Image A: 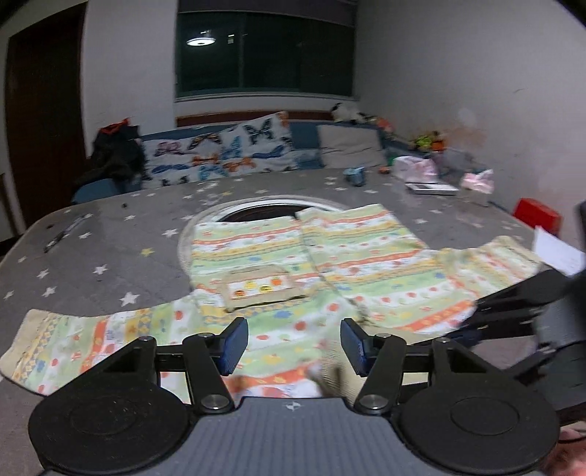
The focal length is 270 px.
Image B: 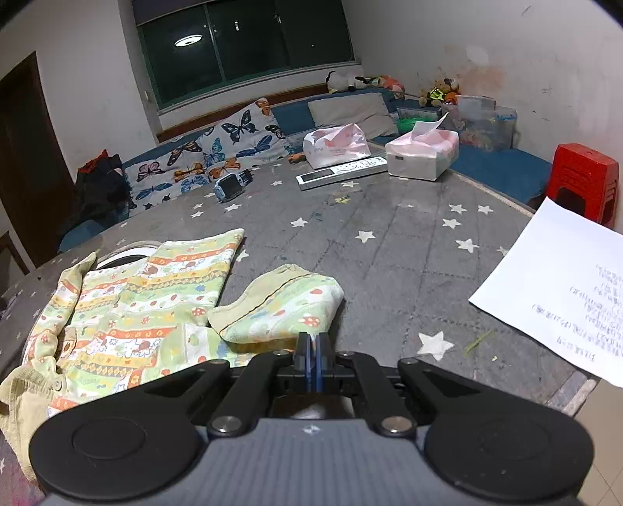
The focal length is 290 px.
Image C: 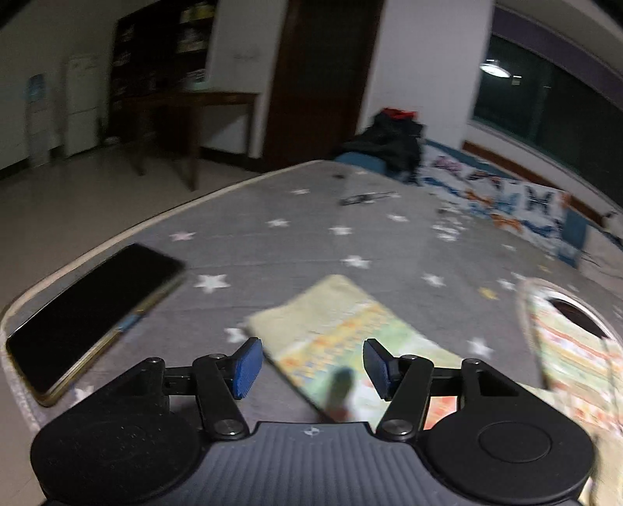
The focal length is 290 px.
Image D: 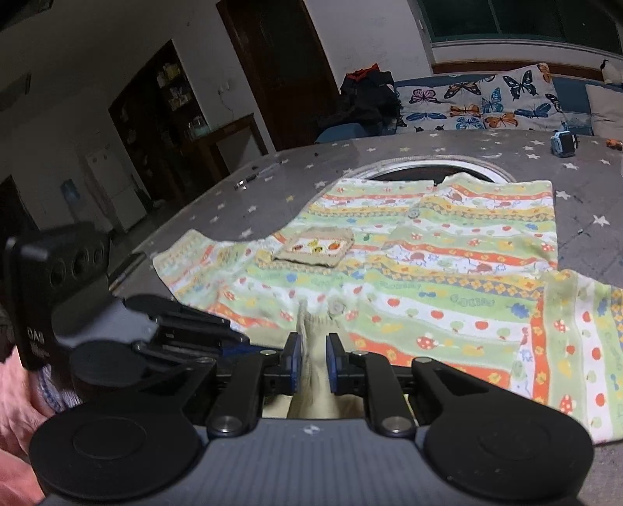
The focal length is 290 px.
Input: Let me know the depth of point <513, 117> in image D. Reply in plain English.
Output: About 127.5cm from the camera.
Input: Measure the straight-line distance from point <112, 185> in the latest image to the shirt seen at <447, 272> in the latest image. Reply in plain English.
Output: Roughly 481.5cm.
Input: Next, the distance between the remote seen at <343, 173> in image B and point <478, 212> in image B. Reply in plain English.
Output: I'd say 22.8cm.
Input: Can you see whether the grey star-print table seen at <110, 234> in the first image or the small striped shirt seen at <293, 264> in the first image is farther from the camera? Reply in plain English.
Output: Farther: the grey star-print table
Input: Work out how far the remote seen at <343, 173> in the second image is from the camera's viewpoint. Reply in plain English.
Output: Roughly 45.5cm from the viewpoint.
